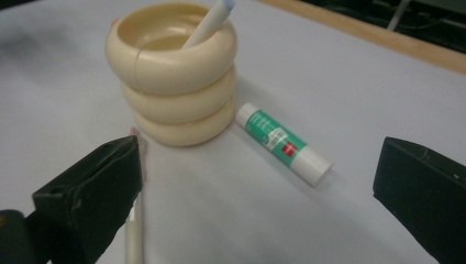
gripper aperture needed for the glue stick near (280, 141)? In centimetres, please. 2 centimetres
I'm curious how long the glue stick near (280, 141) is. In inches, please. 4 inches
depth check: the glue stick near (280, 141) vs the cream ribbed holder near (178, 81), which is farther the glue stick
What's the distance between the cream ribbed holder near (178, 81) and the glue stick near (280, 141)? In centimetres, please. 10 centimetres
